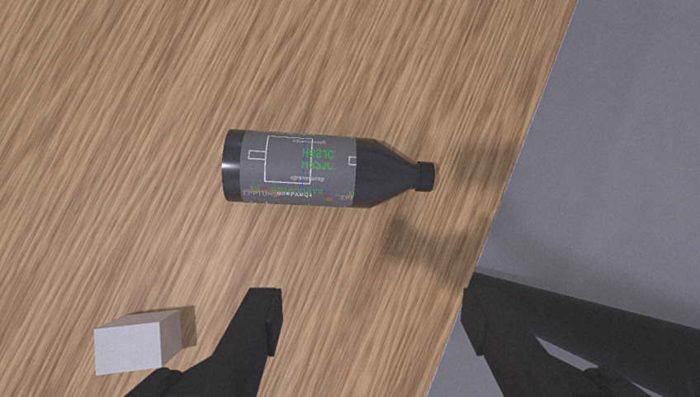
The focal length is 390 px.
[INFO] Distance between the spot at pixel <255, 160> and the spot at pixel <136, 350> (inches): 7
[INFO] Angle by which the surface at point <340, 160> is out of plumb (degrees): 81
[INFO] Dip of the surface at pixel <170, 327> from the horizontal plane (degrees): 90
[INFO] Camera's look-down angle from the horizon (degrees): 83
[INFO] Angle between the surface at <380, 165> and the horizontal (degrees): 27
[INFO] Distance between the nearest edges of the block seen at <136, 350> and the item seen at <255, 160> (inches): 5
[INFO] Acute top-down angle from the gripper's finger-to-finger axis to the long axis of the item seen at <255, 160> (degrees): 3
